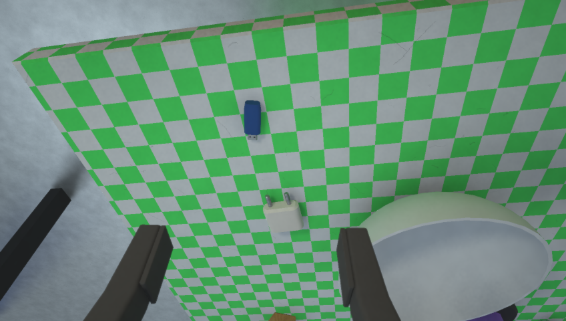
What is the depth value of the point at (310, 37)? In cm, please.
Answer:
22 centimeters.
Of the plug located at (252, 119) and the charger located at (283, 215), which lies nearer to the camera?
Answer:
The plug.
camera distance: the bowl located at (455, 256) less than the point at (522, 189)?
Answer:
Nope.
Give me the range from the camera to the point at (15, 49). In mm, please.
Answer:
1103 millimeters.
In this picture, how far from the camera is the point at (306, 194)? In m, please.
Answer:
0.32 meters.
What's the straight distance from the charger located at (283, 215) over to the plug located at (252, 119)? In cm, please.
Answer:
11 centimeters.
